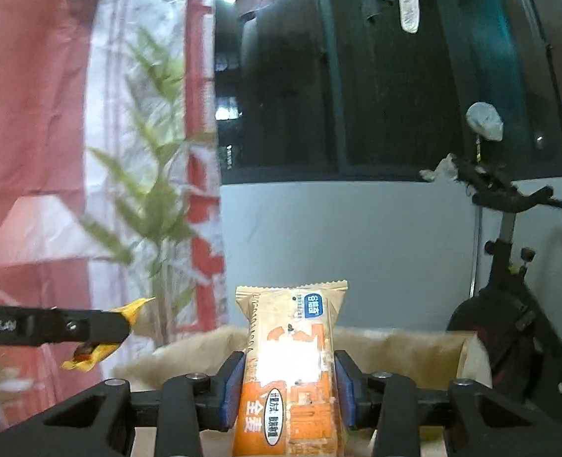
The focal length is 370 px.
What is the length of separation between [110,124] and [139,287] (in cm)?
35.0

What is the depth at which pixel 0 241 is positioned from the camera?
19.49 inches

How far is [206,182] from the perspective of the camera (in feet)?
3.004

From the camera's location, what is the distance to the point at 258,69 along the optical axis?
1449mm

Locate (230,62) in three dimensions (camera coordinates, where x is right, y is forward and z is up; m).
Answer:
(-0.207, 1.416, 0.689)

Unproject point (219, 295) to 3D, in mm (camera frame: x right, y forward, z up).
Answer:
(-158, 929, -170)

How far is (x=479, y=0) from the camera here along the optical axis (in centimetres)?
152.6

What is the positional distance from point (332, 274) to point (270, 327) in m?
1.206

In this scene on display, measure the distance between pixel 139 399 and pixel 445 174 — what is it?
1.662 metres

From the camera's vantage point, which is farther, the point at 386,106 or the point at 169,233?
the point at 386,106

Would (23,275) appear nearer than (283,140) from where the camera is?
Yes

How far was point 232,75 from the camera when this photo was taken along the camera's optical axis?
142.0cm

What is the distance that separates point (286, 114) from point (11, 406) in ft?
4.492

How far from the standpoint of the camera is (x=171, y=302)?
0.809 m

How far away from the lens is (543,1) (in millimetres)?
1091

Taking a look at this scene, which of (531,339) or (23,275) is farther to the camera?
(531,339)

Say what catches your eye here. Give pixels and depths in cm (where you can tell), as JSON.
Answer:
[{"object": "plant", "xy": [156, 218], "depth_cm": 78.8}, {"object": "yellow packet", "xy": [110, 349]}]

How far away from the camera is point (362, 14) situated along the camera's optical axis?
1571 mm
